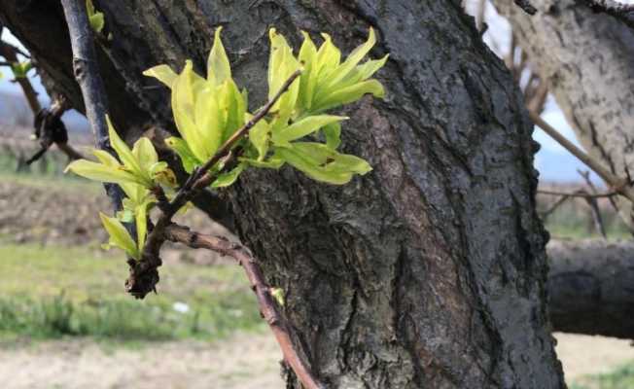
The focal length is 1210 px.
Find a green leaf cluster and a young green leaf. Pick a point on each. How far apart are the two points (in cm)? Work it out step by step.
Green leaf cluster: at (228, 114), depth ~ 51.9 cm
Young green leaf: at (188, 110), depth ~ 51.8 cm
Gap across the image ~ 1.7 cm
Depth gap = 51.9 - 51.8 = 0.1 cm
Distance = sqrt(gap across the image**2 + depth gap**2) = sqrt(1.7**2 + 0.1**2) = 1.7 cm
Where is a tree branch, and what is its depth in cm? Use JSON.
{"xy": [184, 194], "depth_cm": 52.8}
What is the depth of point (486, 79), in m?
0.748
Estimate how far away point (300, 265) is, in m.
0.727
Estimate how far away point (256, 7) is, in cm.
70.4
